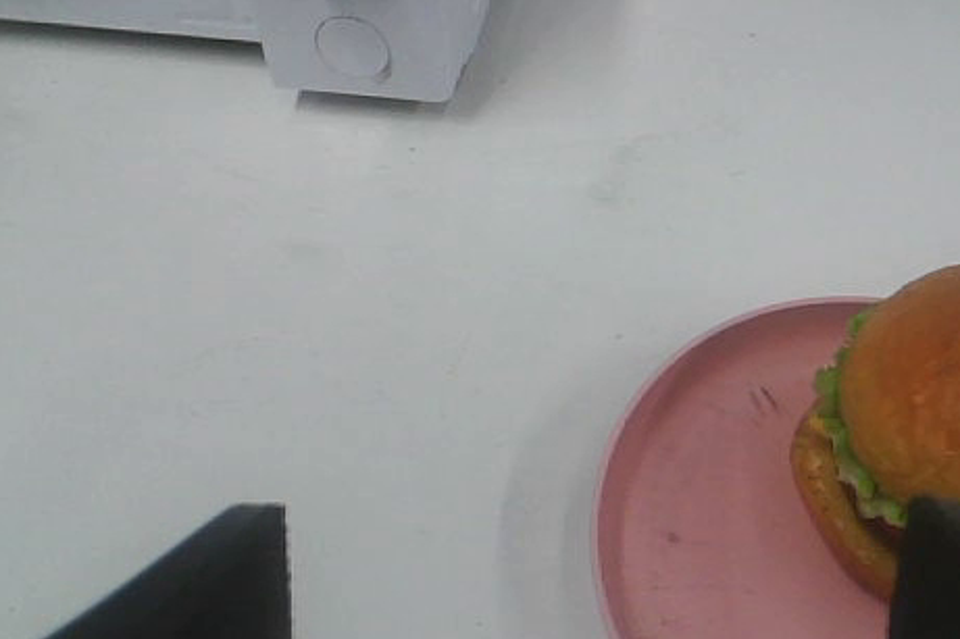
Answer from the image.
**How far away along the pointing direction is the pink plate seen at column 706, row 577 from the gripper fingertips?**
roughly 21.1 centimetres

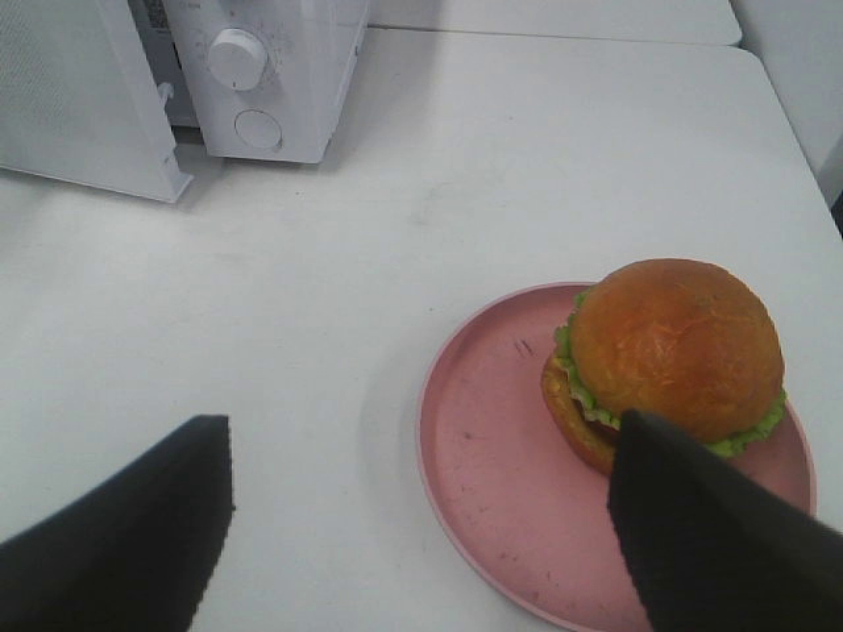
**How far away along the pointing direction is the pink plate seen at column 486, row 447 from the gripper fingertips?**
roughly 21.9 centimetres

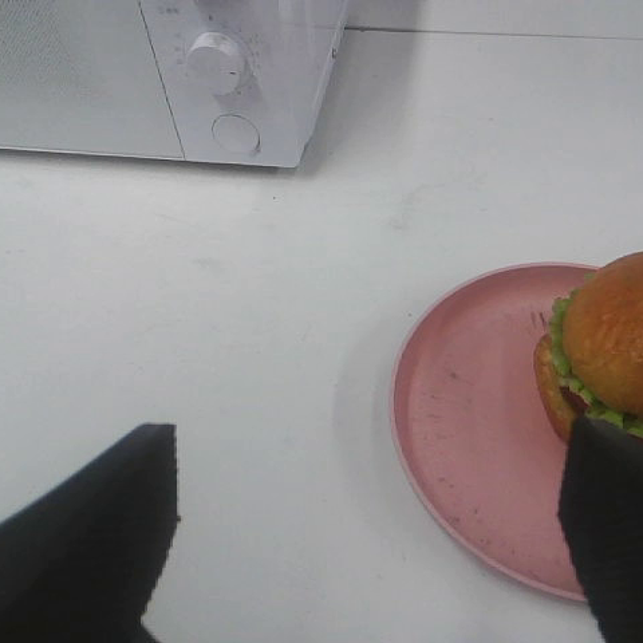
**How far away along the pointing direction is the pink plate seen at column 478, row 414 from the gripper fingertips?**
roughly 24.7 centimetres

